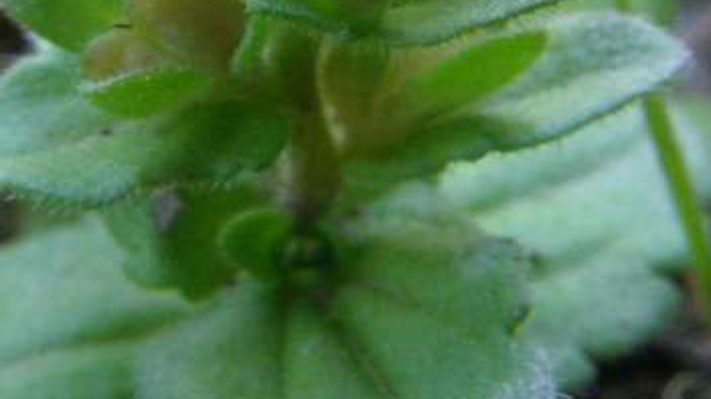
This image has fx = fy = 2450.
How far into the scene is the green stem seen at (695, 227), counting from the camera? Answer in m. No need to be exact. about 0.10 m
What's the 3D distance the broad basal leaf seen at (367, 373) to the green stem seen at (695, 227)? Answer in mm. about 18 mm
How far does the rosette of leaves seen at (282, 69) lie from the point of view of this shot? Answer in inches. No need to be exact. about 3 in
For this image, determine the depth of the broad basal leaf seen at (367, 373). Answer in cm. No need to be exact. about 9 cm
